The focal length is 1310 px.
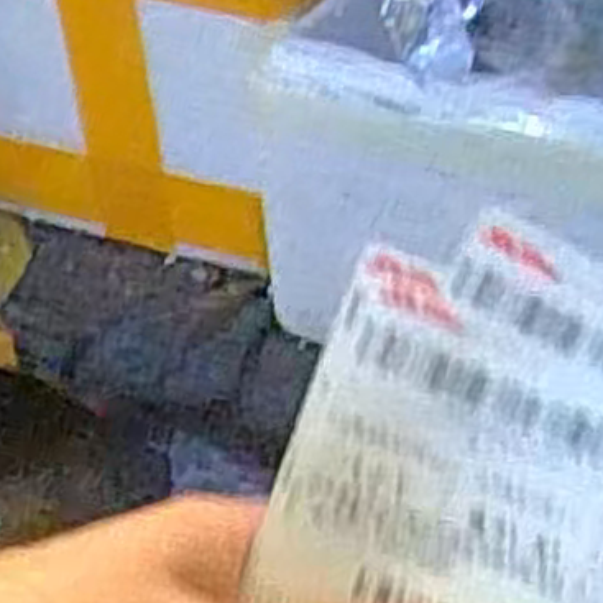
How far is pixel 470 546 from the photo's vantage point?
305 mm

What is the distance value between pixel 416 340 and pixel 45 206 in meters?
0.398

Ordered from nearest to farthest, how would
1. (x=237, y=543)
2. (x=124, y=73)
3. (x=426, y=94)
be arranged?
(x=237, y=543) → (x=426, y=94) → (x=124, y=73)

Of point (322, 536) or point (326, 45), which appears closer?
point (322, 536)

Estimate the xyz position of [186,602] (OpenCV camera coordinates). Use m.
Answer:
(-0.025, 0.064, 0.280)

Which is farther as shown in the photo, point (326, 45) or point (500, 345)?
point (326, 45)

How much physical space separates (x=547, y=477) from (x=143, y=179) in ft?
1.177

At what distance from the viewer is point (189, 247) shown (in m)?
0.639

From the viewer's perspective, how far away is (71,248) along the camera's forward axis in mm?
662

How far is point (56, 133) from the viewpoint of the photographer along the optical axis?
0.633 meters

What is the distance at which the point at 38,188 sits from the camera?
660 millimetres

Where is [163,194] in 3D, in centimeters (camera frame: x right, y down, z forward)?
(-6.5, -5.1, 62.4)

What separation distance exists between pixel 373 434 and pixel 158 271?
13.94 inches

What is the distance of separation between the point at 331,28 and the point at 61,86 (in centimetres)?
15.2

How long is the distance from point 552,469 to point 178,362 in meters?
0.320

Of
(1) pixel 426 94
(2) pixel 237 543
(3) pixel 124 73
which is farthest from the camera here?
(3) pixel 124 73

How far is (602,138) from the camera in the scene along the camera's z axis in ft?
1.499

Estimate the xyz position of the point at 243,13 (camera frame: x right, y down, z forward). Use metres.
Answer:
(-0.024, -0.118, 0.539)

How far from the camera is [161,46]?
559mm

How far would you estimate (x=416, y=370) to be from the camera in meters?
0.306

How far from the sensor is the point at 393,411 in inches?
12.05

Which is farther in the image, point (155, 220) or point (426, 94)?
point (155, 220)

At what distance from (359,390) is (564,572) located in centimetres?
6.3
